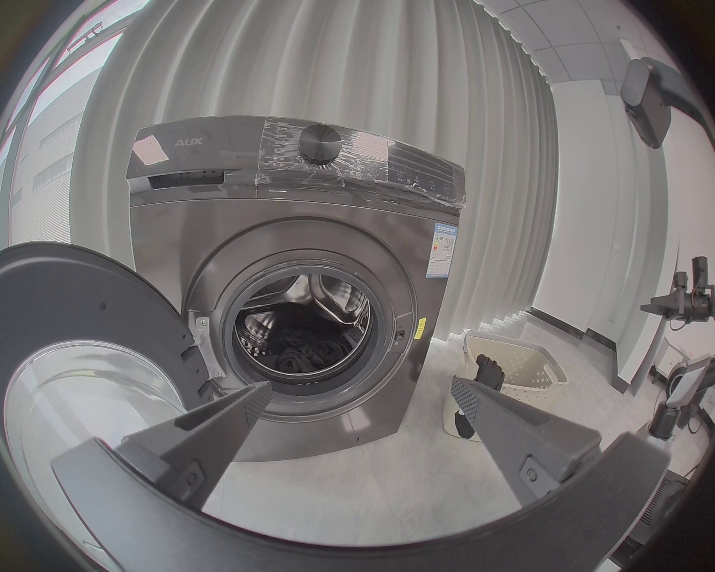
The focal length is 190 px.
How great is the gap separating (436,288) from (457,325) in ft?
3.444

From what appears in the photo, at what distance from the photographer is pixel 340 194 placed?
0.266 metres

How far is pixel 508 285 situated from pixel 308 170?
1.780m

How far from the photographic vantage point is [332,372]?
0.468 m

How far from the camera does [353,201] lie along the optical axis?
27.8 centimetres

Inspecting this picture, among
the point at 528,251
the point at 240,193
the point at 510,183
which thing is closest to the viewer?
the point at 240,193

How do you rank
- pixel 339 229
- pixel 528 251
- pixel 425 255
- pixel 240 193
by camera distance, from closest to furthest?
pixel 240 193 → pixel 339 229 → pixel 425 255 → pixel 528 251

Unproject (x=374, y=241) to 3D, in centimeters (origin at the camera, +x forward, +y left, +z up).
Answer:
(31.6, -2.8, 7.3)

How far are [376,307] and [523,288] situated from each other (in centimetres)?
195.9

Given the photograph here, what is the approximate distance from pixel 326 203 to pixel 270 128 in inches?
5.37

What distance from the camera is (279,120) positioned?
0.207 m

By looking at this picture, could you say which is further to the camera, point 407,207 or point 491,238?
point 491,238

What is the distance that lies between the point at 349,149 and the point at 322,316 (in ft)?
1.711

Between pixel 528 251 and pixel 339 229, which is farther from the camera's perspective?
pixel 528 251

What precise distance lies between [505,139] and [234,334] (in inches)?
65.53

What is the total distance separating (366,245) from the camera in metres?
0.316

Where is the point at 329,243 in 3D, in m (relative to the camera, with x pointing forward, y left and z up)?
(0.298, 0.043, 0.066)

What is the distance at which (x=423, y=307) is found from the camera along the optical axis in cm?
40.3

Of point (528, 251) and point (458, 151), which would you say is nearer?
point (458, 151)

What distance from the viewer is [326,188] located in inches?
10.08

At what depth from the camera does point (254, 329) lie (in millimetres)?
595

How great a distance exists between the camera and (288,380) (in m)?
0.424

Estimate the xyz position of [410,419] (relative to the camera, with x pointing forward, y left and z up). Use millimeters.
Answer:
(662, -212, -535)
